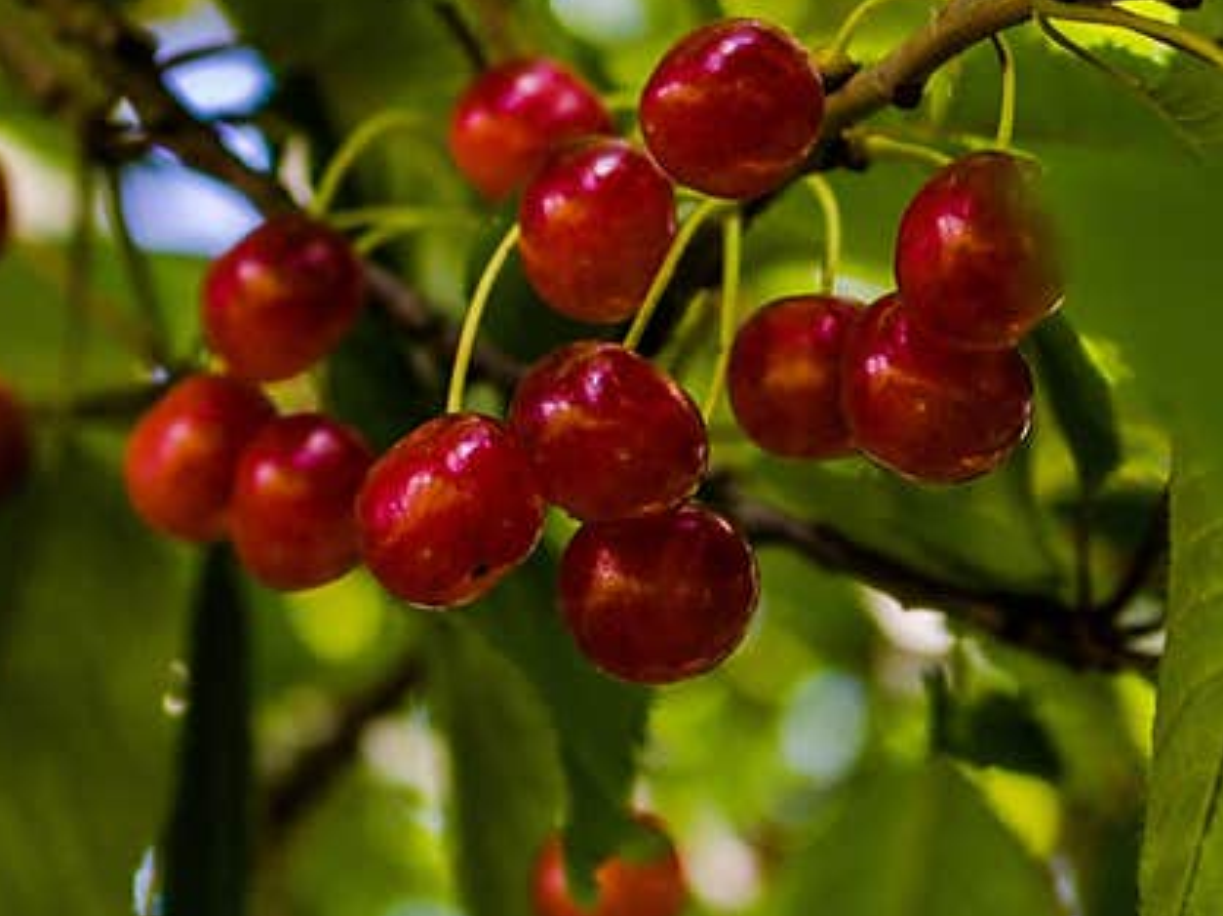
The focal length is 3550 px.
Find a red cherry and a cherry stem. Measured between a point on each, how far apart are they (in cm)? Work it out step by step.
Red cherry: pixel (659, 592), depth: about 34.4 cm
Cherry stem: pixel (1189, 48), depth: about 30.0 cm
Difference across the image: about 6.7 cm
Depth difference = 34.4 - 30.0 = 4.4 cm
Total distance = sqrt(difference across the image^2 + depth difference^2) = sqrt(6.7^2 + 4.4^2) = 8.0 cm
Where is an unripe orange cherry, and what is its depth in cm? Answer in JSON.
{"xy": [618, 896], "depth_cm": 49.0}
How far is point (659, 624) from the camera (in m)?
0.34
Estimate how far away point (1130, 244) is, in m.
0.25
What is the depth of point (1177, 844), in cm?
32.9
